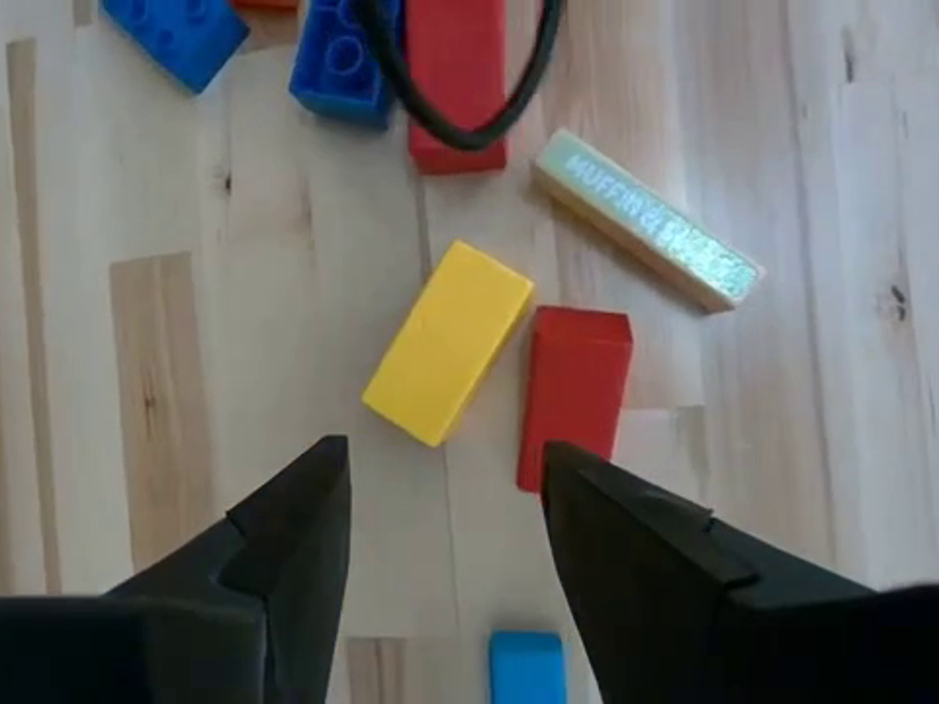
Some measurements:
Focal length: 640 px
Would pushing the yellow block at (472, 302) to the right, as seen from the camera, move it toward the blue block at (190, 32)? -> no
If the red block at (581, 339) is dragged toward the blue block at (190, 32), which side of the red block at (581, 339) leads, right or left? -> left
